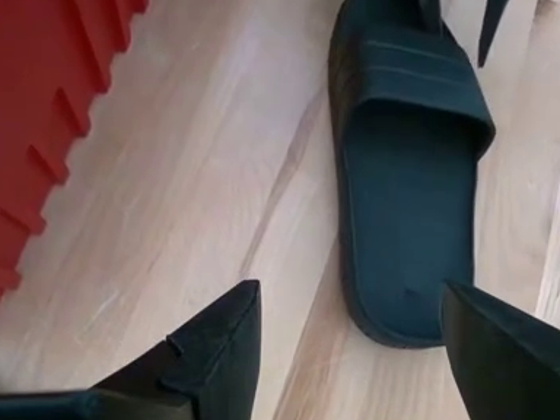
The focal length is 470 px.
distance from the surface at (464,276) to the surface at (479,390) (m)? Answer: It comes to 0.213 m.
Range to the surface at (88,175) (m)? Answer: The surface at (88,175) sits about 0.286 m away.
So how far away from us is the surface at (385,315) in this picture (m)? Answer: Its depth is about 0.263 m.
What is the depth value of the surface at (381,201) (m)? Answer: About 0.284 m from the camera.
